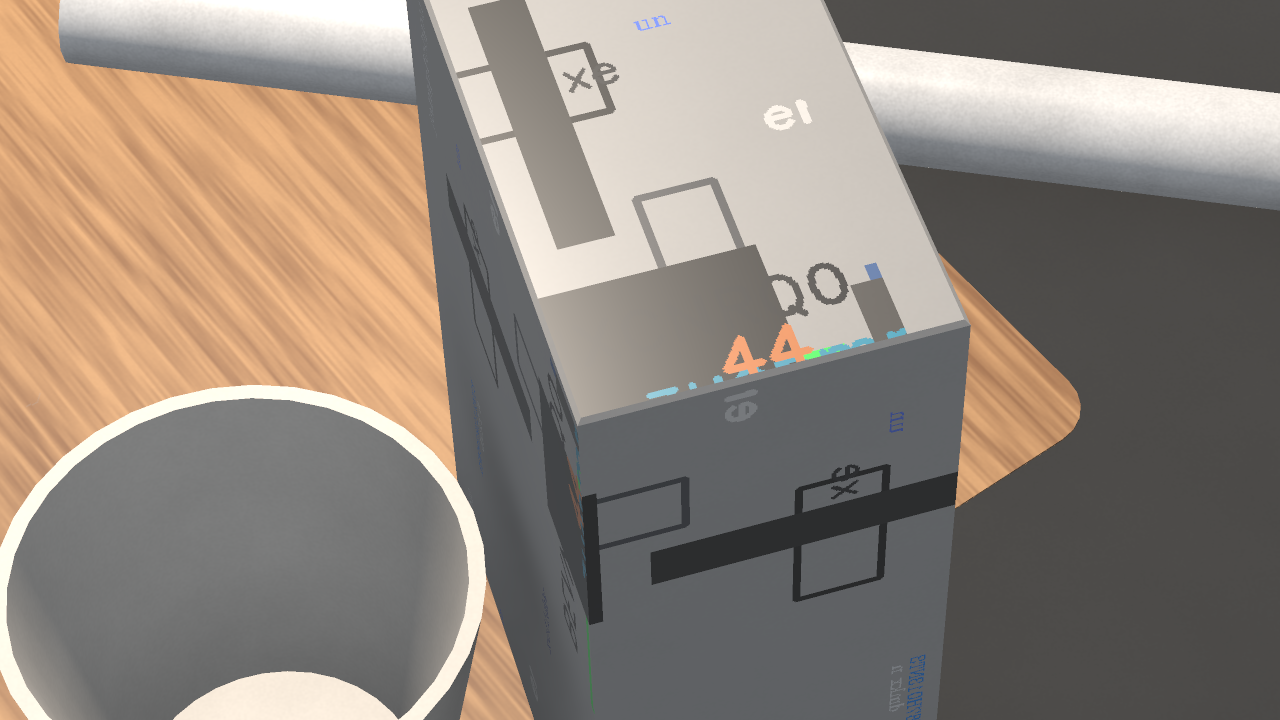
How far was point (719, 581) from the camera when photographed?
0.586 meters

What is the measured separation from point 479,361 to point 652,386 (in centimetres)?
10.3

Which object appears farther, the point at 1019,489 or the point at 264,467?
the point at 1019,489

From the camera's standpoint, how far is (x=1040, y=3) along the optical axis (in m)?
0.811

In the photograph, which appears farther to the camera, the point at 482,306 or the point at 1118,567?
the point at 1118,567

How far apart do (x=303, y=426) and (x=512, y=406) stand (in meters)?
0.061

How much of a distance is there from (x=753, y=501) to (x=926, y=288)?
0.045 meters

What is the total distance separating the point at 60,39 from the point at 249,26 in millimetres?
43

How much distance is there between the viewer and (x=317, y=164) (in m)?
0.787

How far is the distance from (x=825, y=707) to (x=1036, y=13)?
0.770 feet

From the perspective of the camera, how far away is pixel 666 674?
60.4 centimetres

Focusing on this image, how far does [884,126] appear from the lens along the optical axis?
76.5 cm

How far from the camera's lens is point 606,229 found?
0.562 meters

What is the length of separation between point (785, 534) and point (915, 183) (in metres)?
0.213

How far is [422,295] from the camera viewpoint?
76.5 cm

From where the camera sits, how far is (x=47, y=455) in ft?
2.434

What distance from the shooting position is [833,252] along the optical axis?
0.559m

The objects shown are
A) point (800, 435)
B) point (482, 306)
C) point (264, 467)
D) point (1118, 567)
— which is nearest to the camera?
point (800, 435)

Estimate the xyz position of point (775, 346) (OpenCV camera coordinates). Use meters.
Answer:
(0.021, -0.002, 0.548)

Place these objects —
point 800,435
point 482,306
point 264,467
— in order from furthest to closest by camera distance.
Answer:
point 264,467, point 482,306, point 800,435

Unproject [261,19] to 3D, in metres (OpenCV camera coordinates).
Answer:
(-0.082, -0.073, 0.781)

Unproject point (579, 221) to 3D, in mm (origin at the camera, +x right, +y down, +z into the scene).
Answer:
(-9, -22, 563)
